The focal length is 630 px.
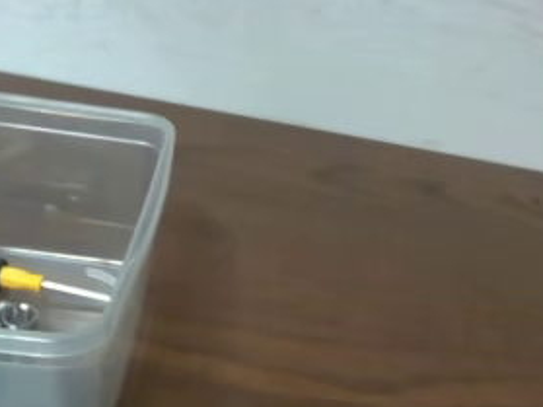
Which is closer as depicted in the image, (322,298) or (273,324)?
(273,324)

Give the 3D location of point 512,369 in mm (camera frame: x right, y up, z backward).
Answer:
(142, -97, -362)

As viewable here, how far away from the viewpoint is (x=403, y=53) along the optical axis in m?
0.553

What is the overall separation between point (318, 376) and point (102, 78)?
1.248 ft

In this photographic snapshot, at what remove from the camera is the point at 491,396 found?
0.340 metres

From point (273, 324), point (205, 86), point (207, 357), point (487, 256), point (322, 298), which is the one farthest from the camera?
point (205, 86)

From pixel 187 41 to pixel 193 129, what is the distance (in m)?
0.076

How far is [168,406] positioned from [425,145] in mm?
384

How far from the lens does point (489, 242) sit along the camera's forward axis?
484mm

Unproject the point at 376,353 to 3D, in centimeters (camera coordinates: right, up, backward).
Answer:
(6.1, -8.7, -35.8)

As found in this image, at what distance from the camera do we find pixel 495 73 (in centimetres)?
55.6

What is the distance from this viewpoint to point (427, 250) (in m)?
0.463

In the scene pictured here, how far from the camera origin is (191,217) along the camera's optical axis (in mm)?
457

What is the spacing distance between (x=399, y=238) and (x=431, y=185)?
0.332 feet

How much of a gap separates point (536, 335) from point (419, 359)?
0.292 feet

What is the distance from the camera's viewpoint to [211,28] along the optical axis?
56.1cm

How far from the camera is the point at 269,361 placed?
0.342 m

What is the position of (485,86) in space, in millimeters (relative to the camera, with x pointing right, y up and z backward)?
(190, 103, -563)

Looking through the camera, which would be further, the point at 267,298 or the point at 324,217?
the point at 324,217

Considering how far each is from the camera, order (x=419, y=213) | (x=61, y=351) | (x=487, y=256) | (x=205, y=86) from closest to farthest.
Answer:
(x=61, y=351) < (x=487, y=256) < (x=419, y=213) < (x=205, y=86)

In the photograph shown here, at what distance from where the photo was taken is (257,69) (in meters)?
0.574

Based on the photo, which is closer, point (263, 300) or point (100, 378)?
point (100, 378)

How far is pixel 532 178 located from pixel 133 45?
1.280ft
